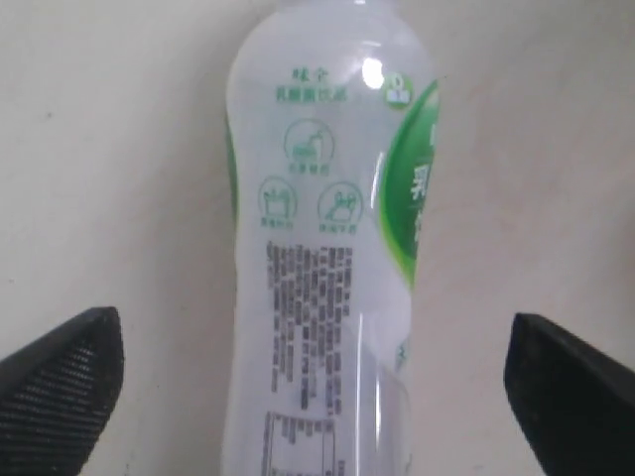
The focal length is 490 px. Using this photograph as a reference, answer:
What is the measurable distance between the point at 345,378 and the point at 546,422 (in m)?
0.050

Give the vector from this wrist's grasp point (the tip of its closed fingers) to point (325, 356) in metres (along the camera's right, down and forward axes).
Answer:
(0.001, 0.006, 0.013)

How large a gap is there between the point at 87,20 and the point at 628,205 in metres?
0.210

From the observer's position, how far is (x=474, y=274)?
19.0cm

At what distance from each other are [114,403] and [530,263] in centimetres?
15.1

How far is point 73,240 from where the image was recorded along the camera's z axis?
197 mm

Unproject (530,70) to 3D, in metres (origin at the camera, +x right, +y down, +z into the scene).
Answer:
(0.077, -0.052, 0.176)

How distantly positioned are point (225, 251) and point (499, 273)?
107mm

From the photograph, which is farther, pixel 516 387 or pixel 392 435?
pixel 392 435

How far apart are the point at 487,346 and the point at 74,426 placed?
152 millimetres

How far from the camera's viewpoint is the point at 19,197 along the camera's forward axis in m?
0.195

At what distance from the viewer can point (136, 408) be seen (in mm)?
210

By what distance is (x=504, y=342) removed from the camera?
0.195 meters

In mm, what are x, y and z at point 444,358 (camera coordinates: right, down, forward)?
(52, 57, 197)

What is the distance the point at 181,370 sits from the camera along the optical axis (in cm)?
20.6

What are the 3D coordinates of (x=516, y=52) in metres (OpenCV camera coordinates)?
(0.071, -0.058, 0.175)

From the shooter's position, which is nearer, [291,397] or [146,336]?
[291,397]

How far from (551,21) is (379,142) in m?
0.098

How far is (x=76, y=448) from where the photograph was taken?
100 mm

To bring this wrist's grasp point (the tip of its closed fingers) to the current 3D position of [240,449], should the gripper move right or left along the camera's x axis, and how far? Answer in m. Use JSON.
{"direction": "left", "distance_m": 0.023}

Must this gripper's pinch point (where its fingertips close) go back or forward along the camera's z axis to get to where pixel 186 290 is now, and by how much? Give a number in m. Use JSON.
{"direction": "forward", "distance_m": 0.079}

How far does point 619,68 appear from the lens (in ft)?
0.571

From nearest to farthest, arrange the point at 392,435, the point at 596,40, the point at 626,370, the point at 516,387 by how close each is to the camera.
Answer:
1. the point at 626,370
2. the point at 516,387
3. the point at 392,435
4. the point at 596,40

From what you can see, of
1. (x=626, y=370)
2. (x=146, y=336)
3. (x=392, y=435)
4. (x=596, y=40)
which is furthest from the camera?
(x=146, y=336)

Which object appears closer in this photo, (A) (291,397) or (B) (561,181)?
(A) (291,397)

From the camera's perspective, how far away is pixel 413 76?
122 millimetres

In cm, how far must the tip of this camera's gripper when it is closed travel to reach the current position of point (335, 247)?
2.5
